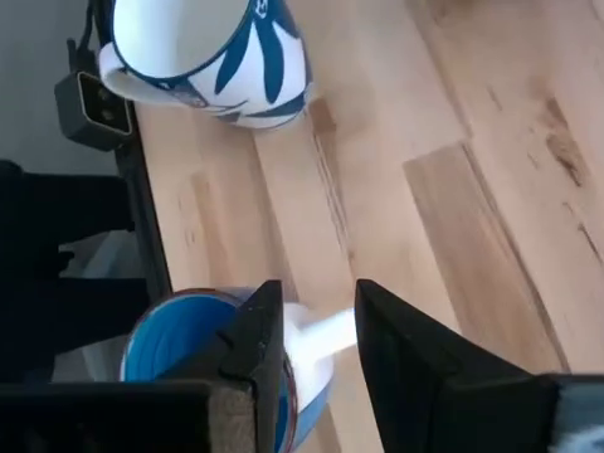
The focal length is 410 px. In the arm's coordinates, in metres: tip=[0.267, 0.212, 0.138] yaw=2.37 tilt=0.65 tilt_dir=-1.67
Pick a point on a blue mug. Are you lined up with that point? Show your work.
Blue mug: at (238, 74)
Where the gripper would land if it went straight down: (408, 289)
Offset right in the picture ≈ -0.062 m
Offset up in the picture ≈ 0.104 m
Picture right, in the arm's axes = (cos(yaw), sin(yaw)) = (cos(2.37), sin(2.37)) = (-0.717, 0.697)
Picture up, in the arm's axes = (-sin(yaw), cos(yaw)) = (-0.697, -0.717)
Move = offset right × picture right + offset up × picture up = -0.062 × (-0.717, 0.697) + 0.104 × (-0.697, -0.717) = (-0.028, -0.118) m
Goal = tip + move = (0.267, 0.212) + (-0.028, -0.118) = (0.239, 0.094) m
Length of the move = √((-0.028)² + (-0.118)²) = 0.121 m
Lined up (within 0.02 m)? 0.121 ≥ 0.02, so no
